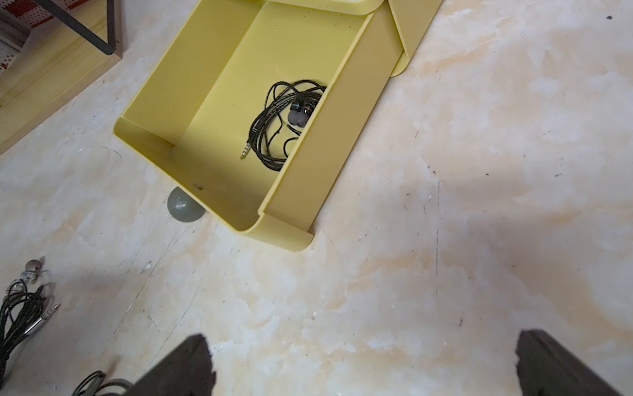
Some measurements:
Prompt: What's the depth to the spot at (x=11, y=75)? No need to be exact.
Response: about 62 cm

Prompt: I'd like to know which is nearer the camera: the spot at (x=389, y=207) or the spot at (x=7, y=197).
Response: the spot at (x=389, y=207)

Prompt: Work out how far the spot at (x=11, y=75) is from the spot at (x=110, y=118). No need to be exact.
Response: about 33 cm

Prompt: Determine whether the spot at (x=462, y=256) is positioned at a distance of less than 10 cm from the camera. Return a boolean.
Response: false

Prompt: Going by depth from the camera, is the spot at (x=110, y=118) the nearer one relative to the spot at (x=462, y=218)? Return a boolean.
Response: false

